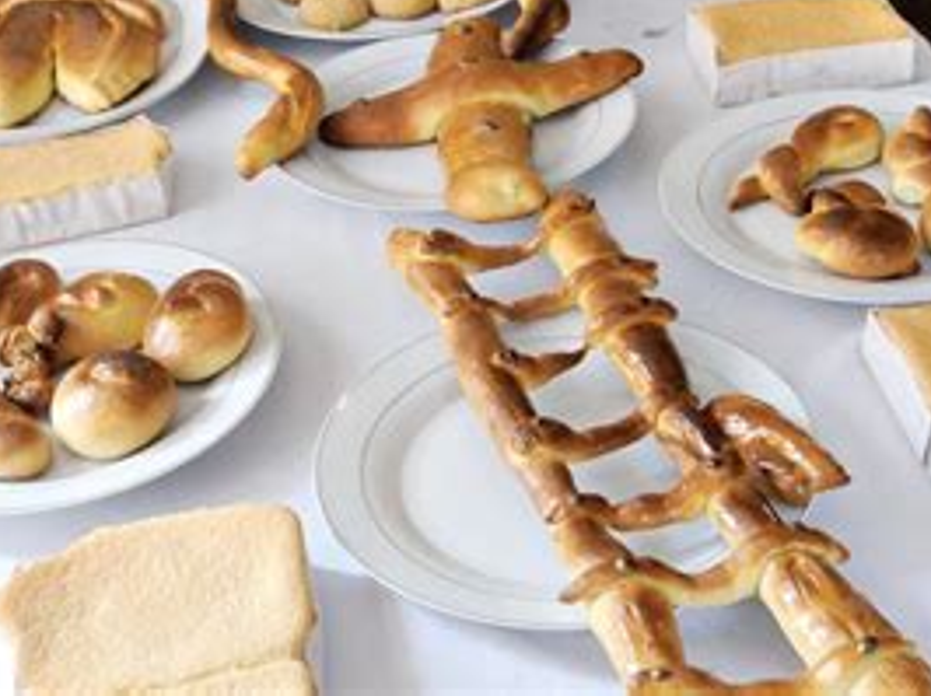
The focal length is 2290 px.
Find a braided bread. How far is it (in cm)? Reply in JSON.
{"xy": [260, 68], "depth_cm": 167.7}
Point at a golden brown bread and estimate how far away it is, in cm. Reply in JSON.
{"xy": [481, 113], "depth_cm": 159.0}
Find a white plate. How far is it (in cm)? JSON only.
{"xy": [495, 522], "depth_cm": 129.9}
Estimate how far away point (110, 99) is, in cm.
169.1
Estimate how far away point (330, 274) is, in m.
1.520
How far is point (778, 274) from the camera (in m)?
1.453
